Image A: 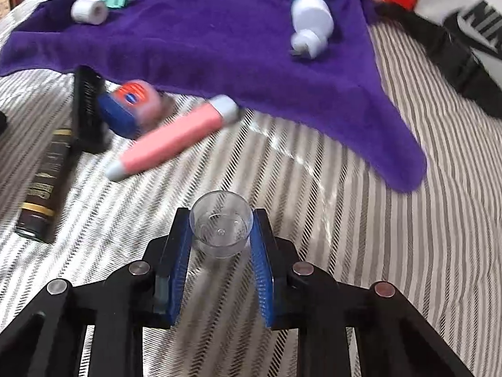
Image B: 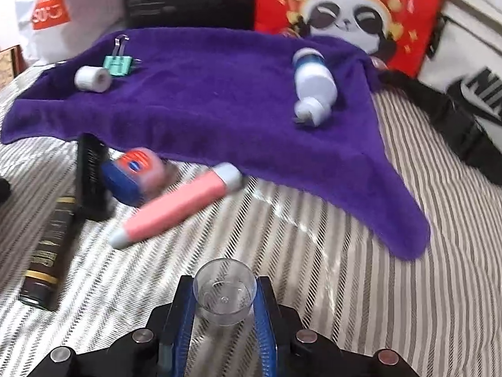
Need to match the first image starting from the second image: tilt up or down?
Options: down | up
down

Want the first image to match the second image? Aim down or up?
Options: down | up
up

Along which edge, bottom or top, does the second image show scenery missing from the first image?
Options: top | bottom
top

